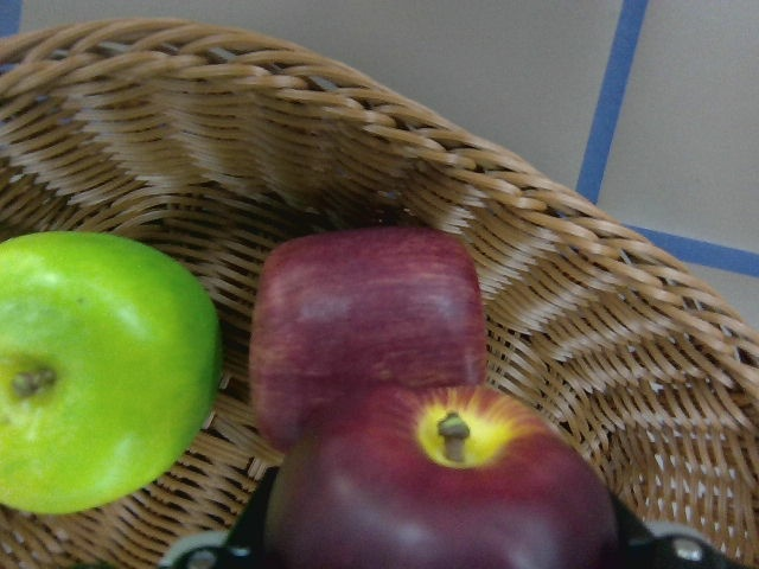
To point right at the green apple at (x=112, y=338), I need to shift 0.08 meters left and 0.05 meters up.
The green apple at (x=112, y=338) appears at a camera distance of 0.14 meters.
